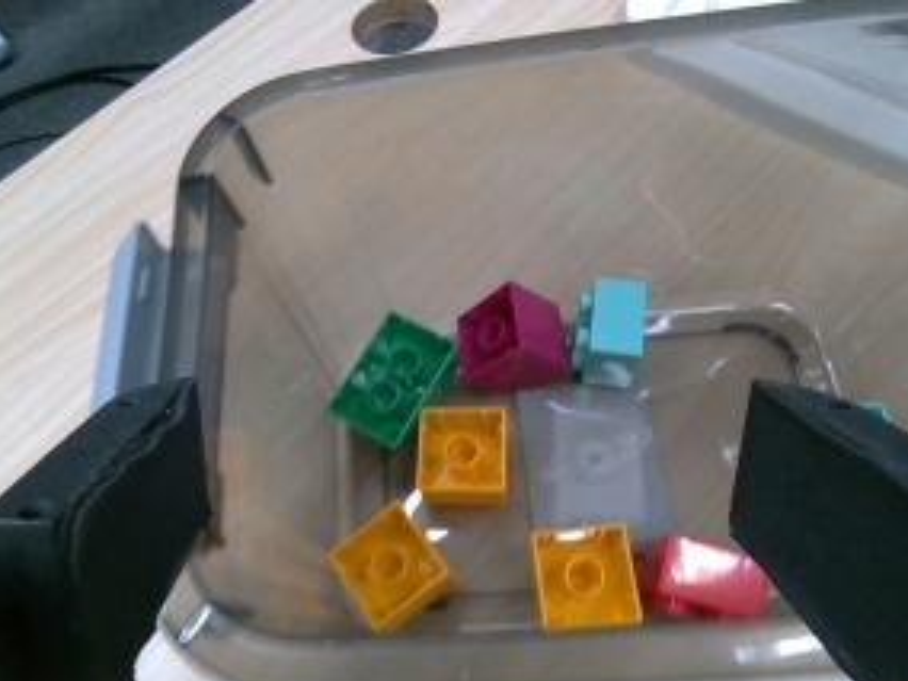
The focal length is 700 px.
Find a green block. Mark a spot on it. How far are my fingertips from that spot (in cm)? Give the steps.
Where the fingertips would meet: pixel (468, 430), depth ≈ 11.4 cm
Green block: pixel (398, 378), depth ≈ 27.2 cm
Ahead = object depth - fingertip depth = 27.2 - 11.4 = 15.8 cm
Right of the fingertips ≈ -1.4 cm
Down from the fingertips ≈ -1.0 cm
Total distance = sqrt(ahead^2 + right^2 + down^2) = sqrt(15.8^2 + (-1.4)^2 + (-1.0)^2) = 15.9 cm
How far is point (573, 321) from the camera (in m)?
0.29
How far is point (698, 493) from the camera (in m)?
0.26
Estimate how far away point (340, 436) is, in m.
0.28
